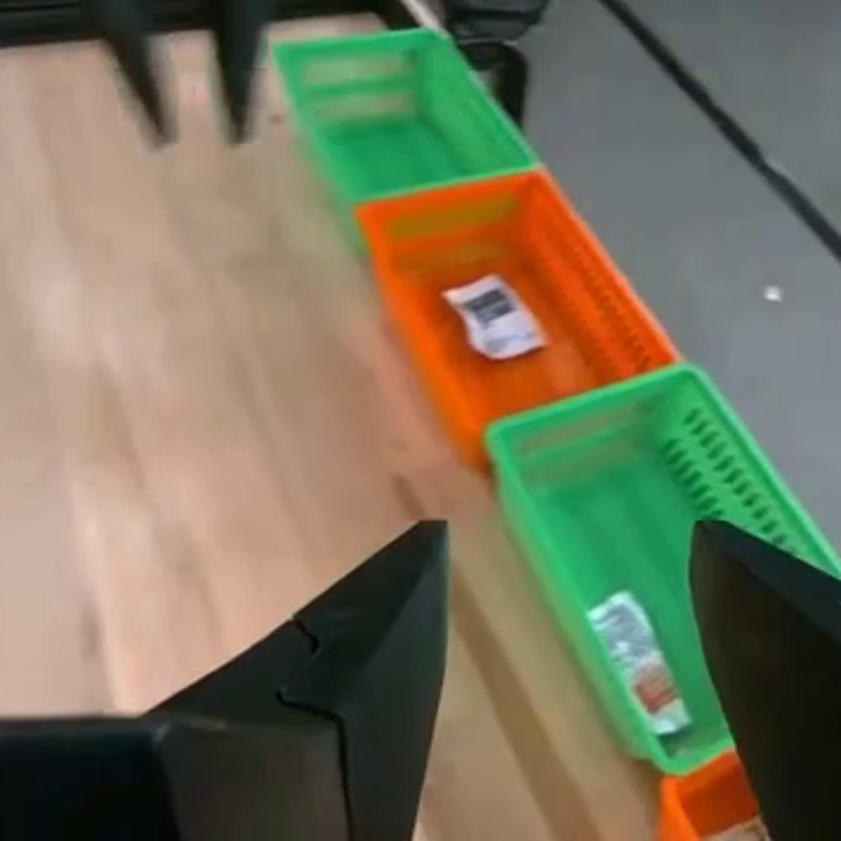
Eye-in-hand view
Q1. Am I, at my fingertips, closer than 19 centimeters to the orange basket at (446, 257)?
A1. no

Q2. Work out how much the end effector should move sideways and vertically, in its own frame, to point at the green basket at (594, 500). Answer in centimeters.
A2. right: 3.1 centimeters / down: 11.4 centimeters

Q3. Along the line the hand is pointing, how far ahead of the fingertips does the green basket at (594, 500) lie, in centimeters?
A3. roughly 24.1 centimeters

